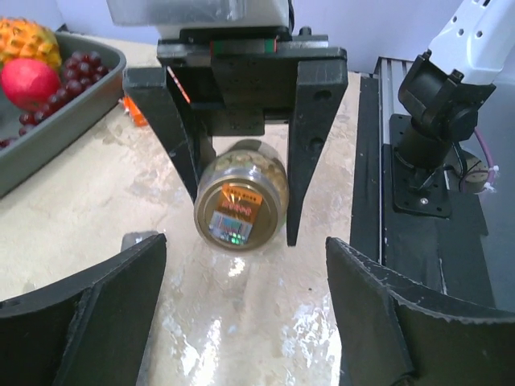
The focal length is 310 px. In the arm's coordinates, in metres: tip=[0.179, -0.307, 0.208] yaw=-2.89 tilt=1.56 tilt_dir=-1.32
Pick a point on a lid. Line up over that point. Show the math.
Lid: pixel (236, 209)
Going straight down, the gripper lands at: (245, 247)
Gap right in the image ≈ -0.002 m
Gap up in the image ≈ 0.008 m
Image right, in the arm's axes = (cos(yaw), sin(yaw)) = (cos(-2.89), sin(-2.89)) = (-0.969, -0.249)
Image up, in the arm's axes = (-sin(yaw), cos(yaw)) = (0.249, -0.969)
Move = gap right × image right + gap up × image up = -0.002 × (-0.969, -0.249) + 0.008 × (0.249, -0.969) = (0.004, -0.007) m
Goal = tip + move = (0.179, -0.307) + (0.004, -0.007) = (0.183, -0.314) m
Length of the move = √(0.004² + (-0.007)²) = 0.008 m
Lined up before moving (within 0.02 m)? 0.008 < 0.02, so yes
